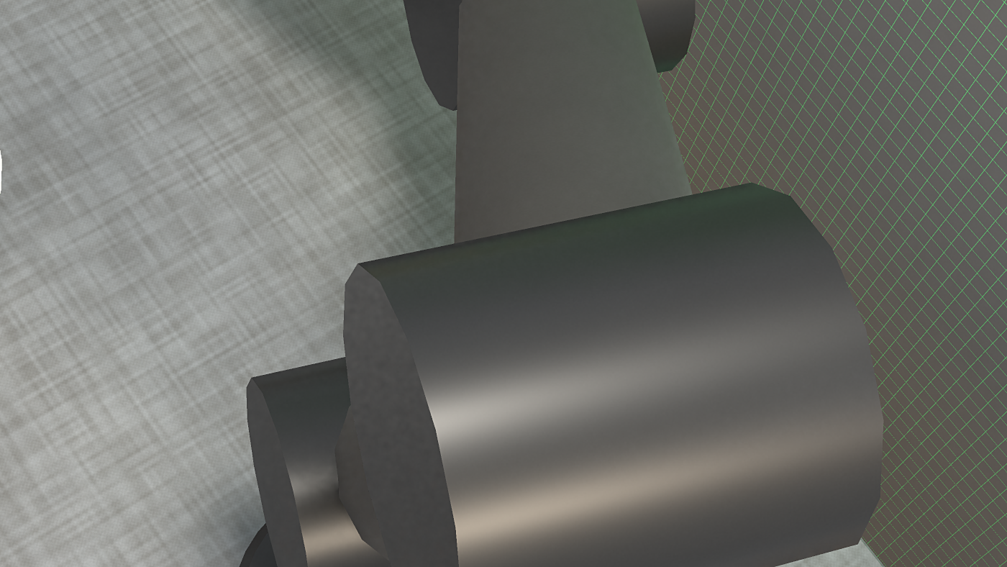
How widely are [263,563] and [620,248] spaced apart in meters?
0.385

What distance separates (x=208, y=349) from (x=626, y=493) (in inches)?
18.35

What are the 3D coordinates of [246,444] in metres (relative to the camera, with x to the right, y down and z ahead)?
(-0.109, 0.068, 0.768)

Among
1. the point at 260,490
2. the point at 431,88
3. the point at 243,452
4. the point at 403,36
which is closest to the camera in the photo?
the point at 260,490

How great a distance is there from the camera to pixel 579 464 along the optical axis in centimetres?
34.1

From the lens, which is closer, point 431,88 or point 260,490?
point 260,490

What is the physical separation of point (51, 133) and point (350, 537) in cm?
35.8

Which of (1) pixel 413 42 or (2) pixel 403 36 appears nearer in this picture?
(1) pixel 413 42

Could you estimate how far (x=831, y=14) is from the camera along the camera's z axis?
0.750 m

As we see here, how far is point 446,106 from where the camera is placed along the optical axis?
685mm

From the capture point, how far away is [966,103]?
0.708m

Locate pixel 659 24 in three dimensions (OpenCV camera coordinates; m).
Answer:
(0.058, -0.096, 0.666)

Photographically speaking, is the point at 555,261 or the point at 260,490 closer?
the point at 555,261

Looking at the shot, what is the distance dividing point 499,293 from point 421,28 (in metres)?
0.361

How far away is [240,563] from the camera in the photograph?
0.713 meters

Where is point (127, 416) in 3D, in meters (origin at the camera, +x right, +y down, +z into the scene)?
(-0.159, 0.057, 0.765)

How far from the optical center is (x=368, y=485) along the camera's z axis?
41.0cm

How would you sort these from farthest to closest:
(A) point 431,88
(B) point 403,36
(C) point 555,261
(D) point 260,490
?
(B) point 403,36 > (A) point 431,88 > (D) point 260,490 > (C) point 555,261

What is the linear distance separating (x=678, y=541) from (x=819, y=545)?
38 mm

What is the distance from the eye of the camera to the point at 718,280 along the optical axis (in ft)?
1.171

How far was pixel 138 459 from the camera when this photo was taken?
2.485ft

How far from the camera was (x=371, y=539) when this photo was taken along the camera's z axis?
521 millimetres

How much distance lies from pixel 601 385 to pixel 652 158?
120mm
